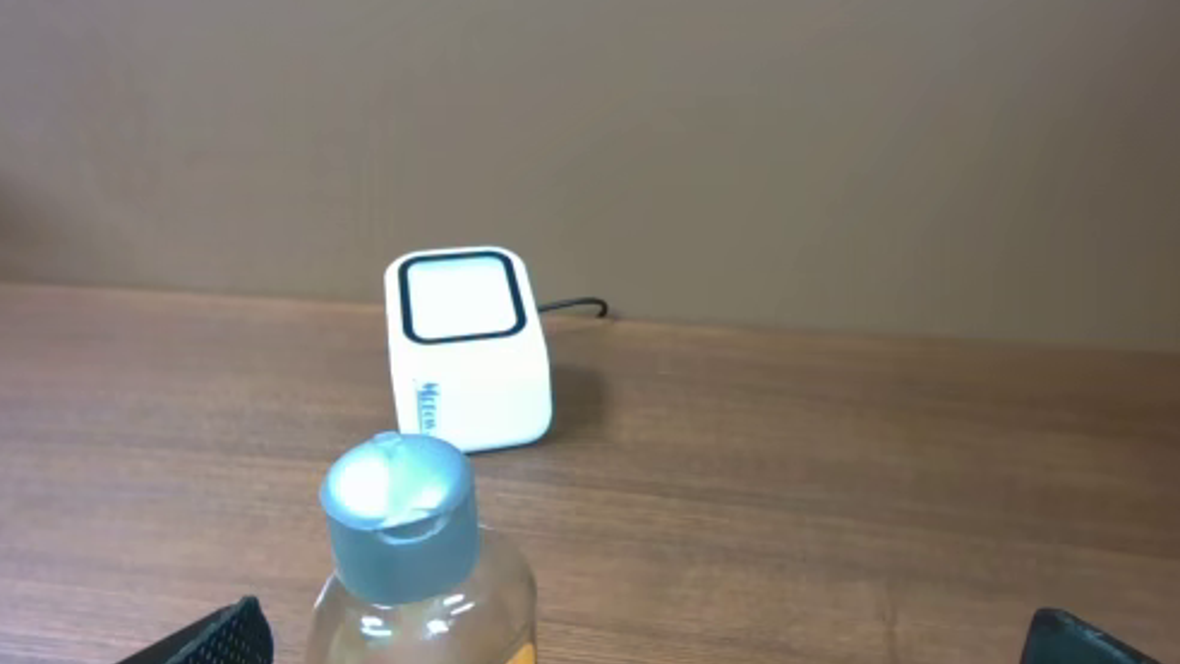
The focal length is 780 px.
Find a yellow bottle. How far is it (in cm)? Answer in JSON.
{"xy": [420, 648], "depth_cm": 16.2}
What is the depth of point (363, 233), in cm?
63.6
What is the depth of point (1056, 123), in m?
0.522
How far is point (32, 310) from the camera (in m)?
0.645
